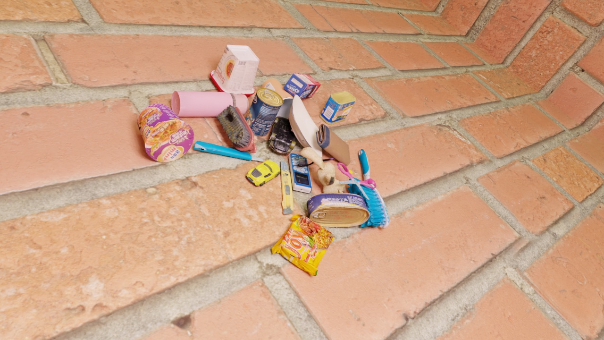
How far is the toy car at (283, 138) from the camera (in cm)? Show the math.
Endpoints: (282, 117), (282, 154)
Actual span ≈ 10.0 cm
Span in pixels = 154 − 117 = 37 px
Focal length ≈ 430 px
Depth = focal length × actual span / span in pixels = 430 × 10.0 / 37 = 116.2 cm
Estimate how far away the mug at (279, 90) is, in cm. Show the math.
Endpoints: (269, 78), (288, 117)
Actual span ≈ 12.9 cm
Span in pixels = √((288 − 269)² + (117 − 78)²) = 43 px
Depth = focal length × actual span / span in pixels = 430 × 12.9 / 43 = 129.0 cm
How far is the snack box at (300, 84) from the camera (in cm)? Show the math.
Endpoints: (290, 77), (313, 94)
Actual span ≈ 9.0 cm
Span in pixels = √((313 − 290)² + (94 − 77)²) = 29 px
Depth = focal length × actual span / span in pixels = 430 × 9.0 / 29 = 133.4 cm
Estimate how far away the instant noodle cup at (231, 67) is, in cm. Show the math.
Endpoints: (234, 45), (234, 93)
Actual span ≈ 14.0 cm
Span in pixels = 93 − 45 = 48 px
Depth = focal length × actual span / span in pixels = 430 × 14.0 / 48 = 125.4 cm
